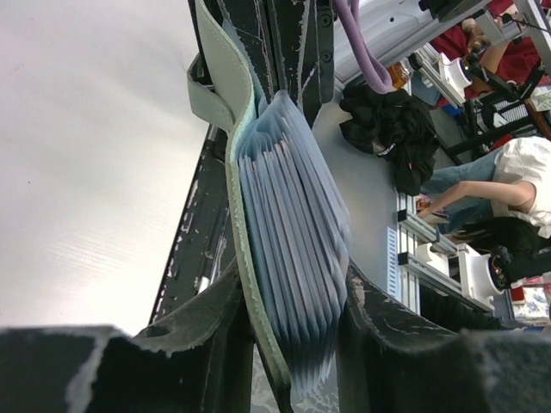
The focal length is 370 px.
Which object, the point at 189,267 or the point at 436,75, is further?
the point at 436,75

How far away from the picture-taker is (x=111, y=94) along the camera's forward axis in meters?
0.51

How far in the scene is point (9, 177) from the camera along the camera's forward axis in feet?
1.33

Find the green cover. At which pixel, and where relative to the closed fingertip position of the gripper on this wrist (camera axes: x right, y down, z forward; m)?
(232,172), offset (-0.020, -0.028, -0.045)

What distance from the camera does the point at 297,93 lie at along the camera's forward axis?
0.16m

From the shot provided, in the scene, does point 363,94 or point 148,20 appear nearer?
point 148,20

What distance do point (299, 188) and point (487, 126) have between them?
4735mm

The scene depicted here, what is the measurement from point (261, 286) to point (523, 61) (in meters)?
1.72

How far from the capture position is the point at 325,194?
0.10 m

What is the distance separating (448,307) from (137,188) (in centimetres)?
93.6

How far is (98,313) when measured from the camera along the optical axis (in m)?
0.42

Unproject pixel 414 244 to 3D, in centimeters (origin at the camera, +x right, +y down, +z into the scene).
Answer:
(34.3, 9.4, 89.5)

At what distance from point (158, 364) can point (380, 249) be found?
79.6 cm

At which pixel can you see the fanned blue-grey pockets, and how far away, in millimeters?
(294, 224), 95 millimeters

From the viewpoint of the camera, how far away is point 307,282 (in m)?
0.09

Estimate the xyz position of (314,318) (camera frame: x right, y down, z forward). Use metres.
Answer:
(0.010, 0.027, 0.090)

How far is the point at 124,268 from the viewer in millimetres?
453

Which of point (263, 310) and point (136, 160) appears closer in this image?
point (263, 310)

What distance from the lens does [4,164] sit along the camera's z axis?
409mm
